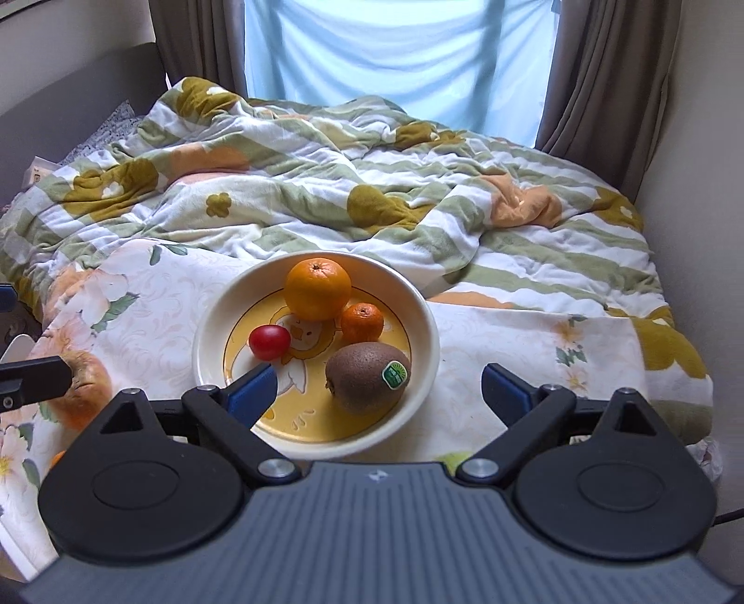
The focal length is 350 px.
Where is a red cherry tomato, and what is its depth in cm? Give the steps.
Location: (269, 343)
Endpoints: (262, 326), (278, 357)
Apparent size = √((278 - 262)² + (357 - 326)²) = 35 px
Actual size ≈ 2.8 cm
Distance = focal length × actual size / apparent size = 350 × 2.8 / 35 = 28.0 cm
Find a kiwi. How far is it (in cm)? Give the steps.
Location: (368, 376)
Endpoints: (326, 378), (409, 378)
Apparent size = 409 - 326 = 83 px
Actual size ≈ 5.8 cm
Distance = focal length × actual size / apparent size = 350 × 5.8 / 83 = 24.5 cm
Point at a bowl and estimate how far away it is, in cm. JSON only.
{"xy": [306, 426], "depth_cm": 23.7}
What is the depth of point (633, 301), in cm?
57.5
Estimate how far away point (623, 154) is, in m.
0.981
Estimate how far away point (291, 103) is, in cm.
118.6
